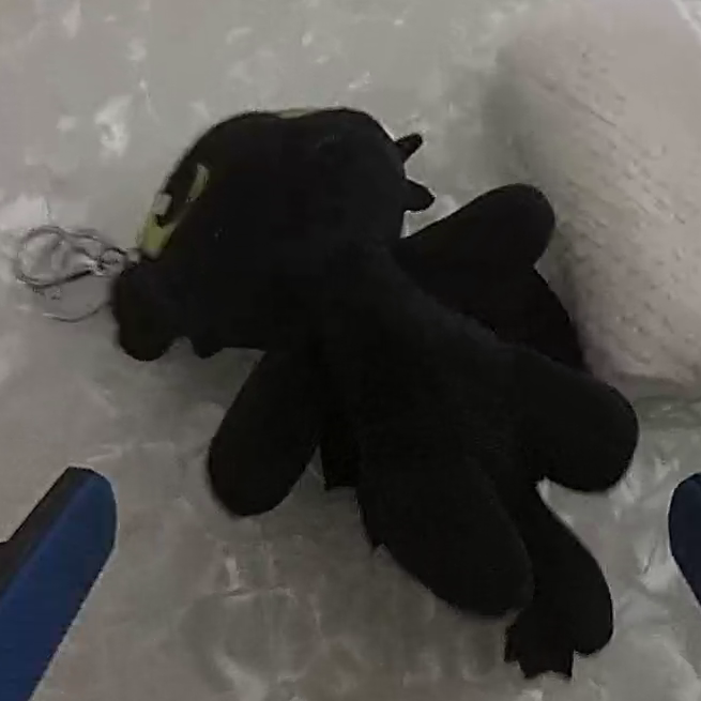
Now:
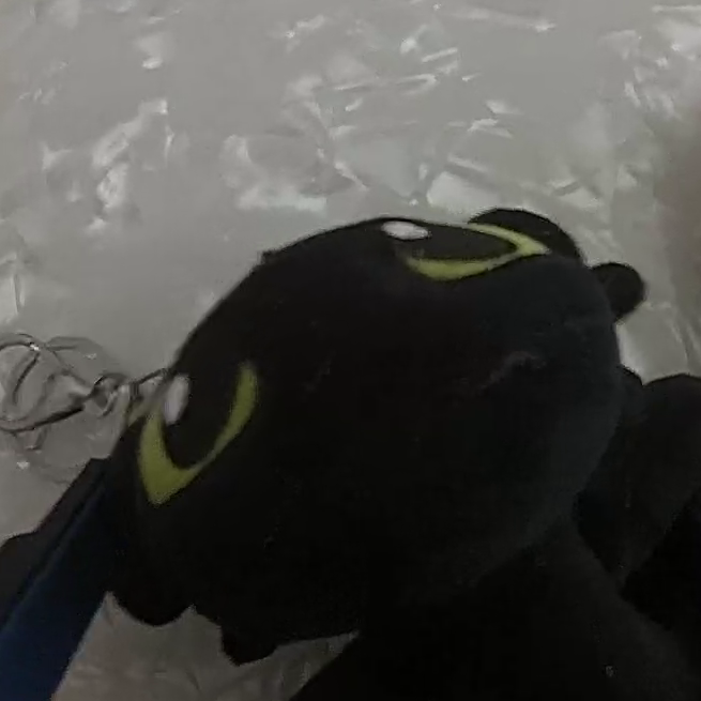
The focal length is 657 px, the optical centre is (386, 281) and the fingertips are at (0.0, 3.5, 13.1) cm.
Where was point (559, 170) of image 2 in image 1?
[410, 108]
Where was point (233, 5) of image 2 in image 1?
[185, 14]
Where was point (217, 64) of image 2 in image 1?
[177, 56]
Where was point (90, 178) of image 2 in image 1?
[95, 131]
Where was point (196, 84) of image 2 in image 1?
[164, 69]
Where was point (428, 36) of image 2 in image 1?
[321, 33]
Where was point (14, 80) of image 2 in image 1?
[28, 71]
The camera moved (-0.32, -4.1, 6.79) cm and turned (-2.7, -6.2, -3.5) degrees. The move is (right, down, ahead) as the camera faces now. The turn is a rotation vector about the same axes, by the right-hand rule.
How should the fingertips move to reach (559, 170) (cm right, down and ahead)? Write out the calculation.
Same point in image 1: (410, 108)
Lens distortion: small
Corrected for the turn = (410, 108) rotated by (2.7, 6.2, 3.5) degrees = (494, 76)
Disparity in y = 76 - 170 = -94 px
Pixels from centre = 76 - 281 = -205 px
Depth = (focal length · move down - pixels from centre · move ahead) / disparity = (657 · (-4.1) - (-205) · 6.79) / (-94) = (-2693.7 - (-1391.95)) / (-94) = -1301.75 / (-94) = 13.8 cm
Right of the camera ≈ 3.8 cm
Down from the camera ≈ -2.4 cm
From the fingertips = (right, down, depth) - fingertips = (3.8, -2.4, 13.8) - (0.0, 3.5, 13.1) = (3.8, -5.9, 0.7) cm
Between the fingers? no
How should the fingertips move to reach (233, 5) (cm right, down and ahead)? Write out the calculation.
Same point in image 1: (185, 14)
Lens distortion: too large to triangulate
Depth by eye ≈ 15.3 cm
Right of the camera ≈ -3.9 cm
Down from the camera ≈ -7.0 cm
From the fingertips = (right, down, depth) - fingertips = (-3.9, -7.0, 15.3) - (0.0, 3.5, 13.1) = (-3.9, -10.5, 2.2) cm
Between the fingers? no
